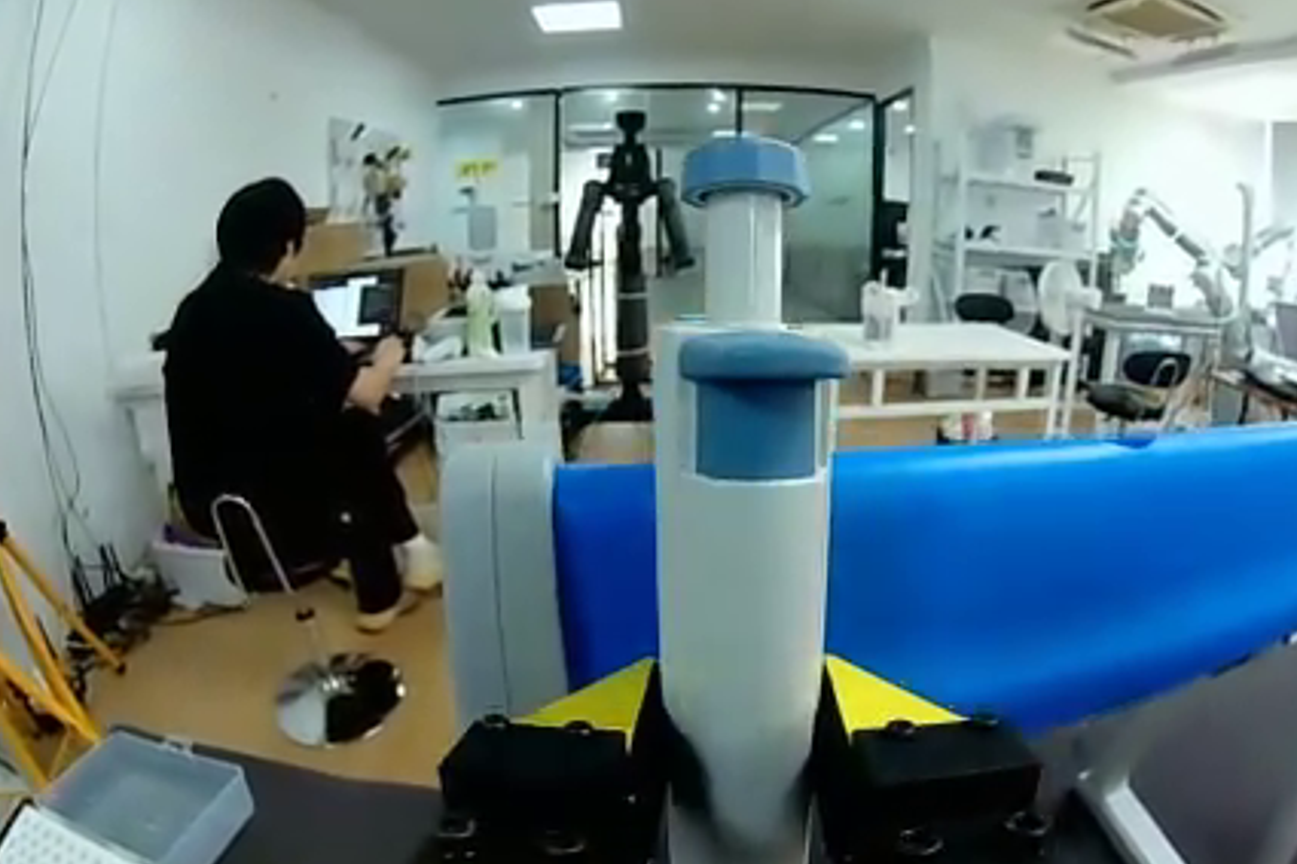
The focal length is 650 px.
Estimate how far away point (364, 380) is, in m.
1.284
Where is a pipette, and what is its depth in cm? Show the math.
Position in the image: (743, 578)
Edge pixels: (660, 611), (824, 624)
Size in the image = sqrt((824 - 660)^2 + (624 - 611)^2) = 165 px
True size ≈ 2.3 cm
Distance = focal length * true size / size in the image = 650 * 2.3 / 165 = 9.1 cm
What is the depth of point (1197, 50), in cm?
299.6
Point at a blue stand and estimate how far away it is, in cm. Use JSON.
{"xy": [1072, 557], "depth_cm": 12.6}
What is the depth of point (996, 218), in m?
4.303
